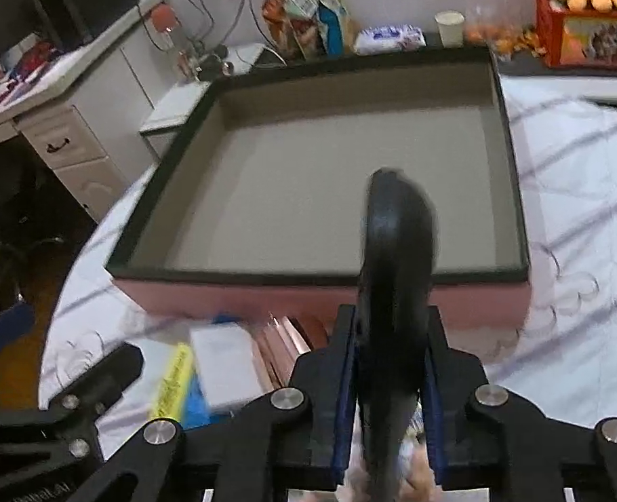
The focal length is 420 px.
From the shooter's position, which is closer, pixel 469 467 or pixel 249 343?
pixel 469 467

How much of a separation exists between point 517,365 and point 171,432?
0.20 metres

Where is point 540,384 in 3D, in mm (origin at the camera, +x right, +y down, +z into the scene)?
(123, 77, 196)

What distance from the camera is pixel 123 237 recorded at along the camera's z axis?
30.2 cm

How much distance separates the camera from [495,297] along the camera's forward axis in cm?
20.2

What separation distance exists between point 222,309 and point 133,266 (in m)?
0.09

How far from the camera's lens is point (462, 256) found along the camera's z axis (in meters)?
0.26

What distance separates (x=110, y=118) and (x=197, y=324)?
3.181ft

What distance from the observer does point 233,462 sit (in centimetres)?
6.4

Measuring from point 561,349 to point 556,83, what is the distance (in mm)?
836

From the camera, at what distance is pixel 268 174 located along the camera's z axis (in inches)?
14.54

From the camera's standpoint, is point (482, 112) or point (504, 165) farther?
point (482, 112)

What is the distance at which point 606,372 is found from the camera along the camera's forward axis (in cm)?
18.3

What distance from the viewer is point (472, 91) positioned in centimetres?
33.8

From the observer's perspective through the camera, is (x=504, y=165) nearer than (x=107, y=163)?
Yes

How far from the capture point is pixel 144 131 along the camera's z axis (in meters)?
1.14

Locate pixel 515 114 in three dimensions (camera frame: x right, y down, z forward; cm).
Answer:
(17.9, -11.9, 32.1)

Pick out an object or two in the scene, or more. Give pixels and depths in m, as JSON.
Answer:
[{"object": "black remote control", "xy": [396, 292], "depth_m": 0.073}]
